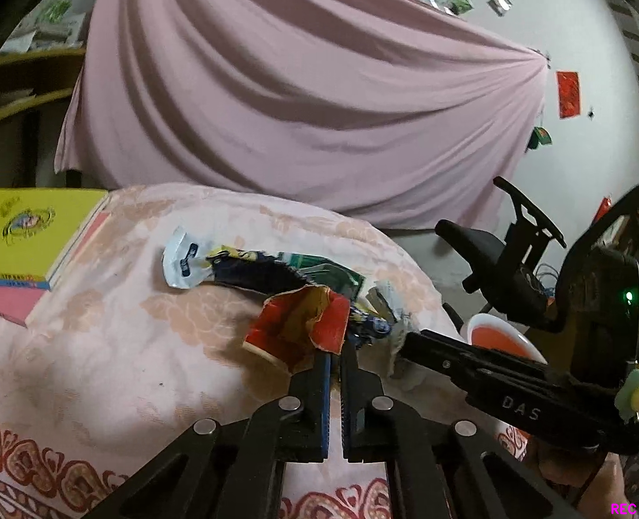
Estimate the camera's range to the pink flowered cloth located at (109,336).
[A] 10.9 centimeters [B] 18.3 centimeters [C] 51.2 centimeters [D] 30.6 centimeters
[A] 10.9 centimeters
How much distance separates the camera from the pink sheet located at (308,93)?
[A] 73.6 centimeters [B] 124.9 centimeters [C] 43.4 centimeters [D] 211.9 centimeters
[A] 73.6 centimeters
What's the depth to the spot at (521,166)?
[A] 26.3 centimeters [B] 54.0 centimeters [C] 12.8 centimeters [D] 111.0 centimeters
[D] 111.0 centimeters
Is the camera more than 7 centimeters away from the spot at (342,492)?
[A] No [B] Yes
[B] Yes
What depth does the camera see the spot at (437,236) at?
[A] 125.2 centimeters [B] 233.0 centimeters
[A] 125.2 centimeters
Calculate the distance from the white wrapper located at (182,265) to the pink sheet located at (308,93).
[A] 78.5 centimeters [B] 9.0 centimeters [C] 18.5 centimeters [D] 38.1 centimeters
[A] 78.5 centimeters
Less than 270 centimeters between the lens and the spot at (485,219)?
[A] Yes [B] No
[A] Yes
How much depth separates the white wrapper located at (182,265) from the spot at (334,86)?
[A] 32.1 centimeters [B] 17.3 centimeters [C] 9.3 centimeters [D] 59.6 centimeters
[D] 59.6 centimeters
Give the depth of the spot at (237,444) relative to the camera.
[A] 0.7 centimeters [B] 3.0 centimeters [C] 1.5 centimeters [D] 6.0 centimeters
[D] 6.0 centimeters
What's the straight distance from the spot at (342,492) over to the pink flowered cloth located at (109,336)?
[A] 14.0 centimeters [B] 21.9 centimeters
[A] 14.0 centimeters
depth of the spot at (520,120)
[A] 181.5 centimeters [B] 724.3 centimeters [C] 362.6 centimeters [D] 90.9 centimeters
[D] 90.9 centimeters
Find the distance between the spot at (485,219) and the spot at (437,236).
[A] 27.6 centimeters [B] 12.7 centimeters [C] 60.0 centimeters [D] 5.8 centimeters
[A] 27.6 centimeters
